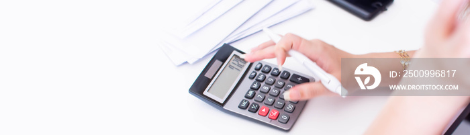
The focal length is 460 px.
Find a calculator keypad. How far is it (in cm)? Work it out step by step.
Pixel: (270, 95)
Edges: (243, 78), (299, 112)
Span in the image = sqrt((299 - 243)**2 + (112 - 78)**2) = 66 px
Actual span ~ 8.6 cm
Depth = focal length * actual span / span in the image = 460 * 8.6 / 66 = 59.9 cm
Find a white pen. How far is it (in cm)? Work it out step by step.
Pixel: (311, 67)
Edges: (262, 29), (345, 96)
Span in the image = sqrt((345 - 262)**2 + (96 - 29)**2) = 107 px
Actual span ~ 13.1 cm
Depth = focal length * actual span / span in the image = 460 * 13.1 / 107 = 56.3 cm
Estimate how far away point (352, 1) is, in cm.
73.9
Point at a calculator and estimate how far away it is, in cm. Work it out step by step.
Pixel: (250, 88)
Edges: (201, 73), (303, 105)
Span in the image = sqrt((303 - 201)**2 + (105 - 73)**2) = 107 px
Actual span ~ 14.3 cm
Depth = focal length * actual span / span in the image = 460 * 14.3 / 107 = 61.5 cm
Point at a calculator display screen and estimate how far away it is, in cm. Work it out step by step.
Pixel: (227, 77)
Edges: (215, 95), (240, 58)
Span in the image = sqrt((240 - 215)**2 + (95 - 58)**2) = 45 px
Actual span ~ 6.1 cm
Depth = focal length * actual span / span in the image = 460 * 6.1 / 45 = 62.4 cm
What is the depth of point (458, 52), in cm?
39.1
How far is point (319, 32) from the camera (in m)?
0.714
